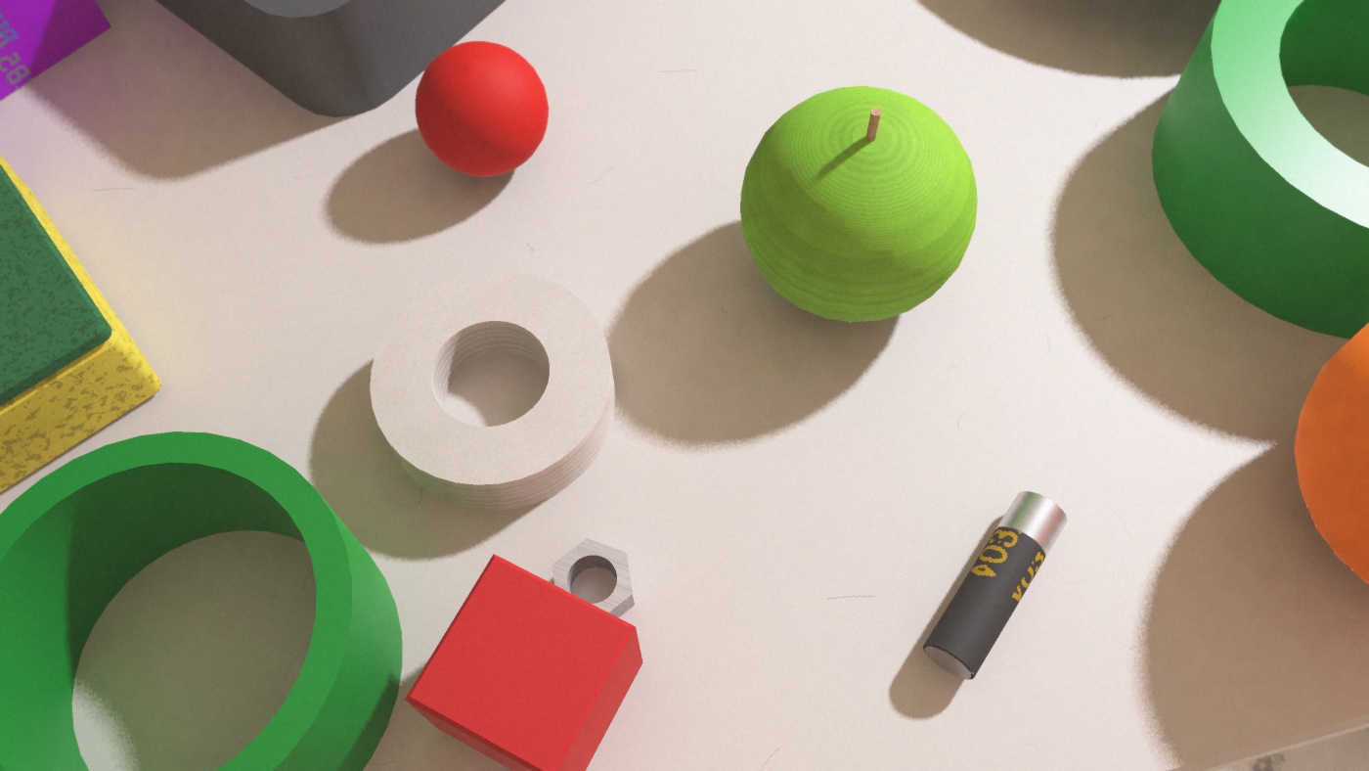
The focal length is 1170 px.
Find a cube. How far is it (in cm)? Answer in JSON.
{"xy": [528, 672], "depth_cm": 26.1}
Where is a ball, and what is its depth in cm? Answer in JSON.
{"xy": [481, 109], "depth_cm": 33.4}
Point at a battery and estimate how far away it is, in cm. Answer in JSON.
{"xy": [995, 584], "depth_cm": 29.2}
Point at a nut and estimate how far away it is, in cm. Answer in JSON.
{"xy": [597, 559], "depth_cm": 30.4}
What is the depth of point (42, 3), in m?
0.372
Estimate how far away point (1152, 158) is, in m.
0.366
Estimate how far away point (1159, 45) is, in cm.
38.6
